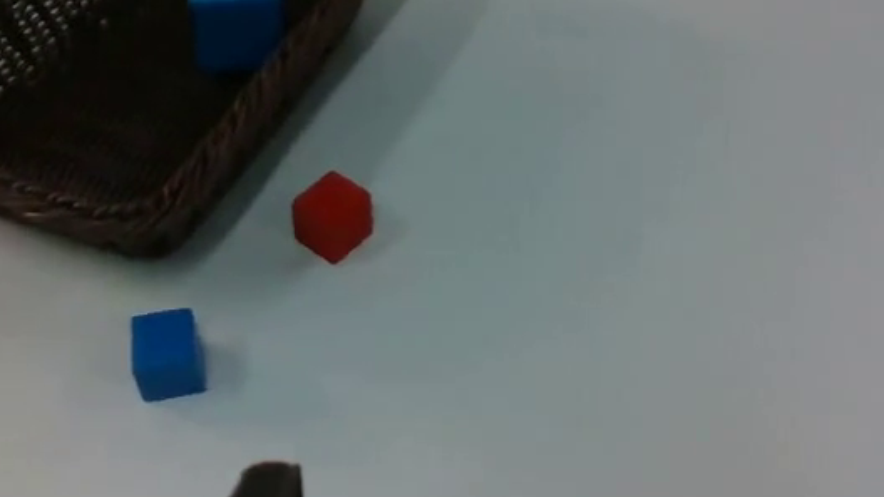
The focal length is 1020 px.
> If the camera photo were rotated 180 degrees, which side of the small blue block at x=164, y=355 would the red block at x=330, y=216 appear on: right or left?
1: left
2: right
1: left
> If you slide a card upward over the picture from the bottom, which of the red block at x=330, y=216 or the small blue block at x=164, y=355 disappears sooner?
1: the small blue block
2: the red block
1: the small blue block
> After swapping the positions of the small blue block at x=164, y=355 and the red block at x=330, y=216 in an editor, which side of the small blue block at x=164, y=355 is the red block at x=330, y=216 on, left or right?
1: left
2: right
1: left
